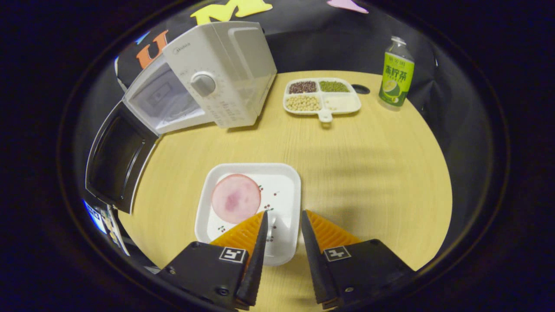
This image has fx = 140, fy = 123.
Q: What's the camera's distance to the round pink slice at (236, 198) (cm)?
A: 18.3
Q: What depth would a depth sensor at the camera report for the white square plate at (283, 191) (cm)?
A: 17.6
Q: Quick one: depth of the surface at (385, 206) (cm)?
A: 12.8
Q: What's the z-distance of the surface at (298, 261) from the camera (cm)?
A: 12.0
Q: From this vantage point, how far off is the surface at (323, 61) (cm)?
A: 38.6
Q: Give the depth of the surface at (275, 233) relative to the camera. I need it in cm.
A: 14.7
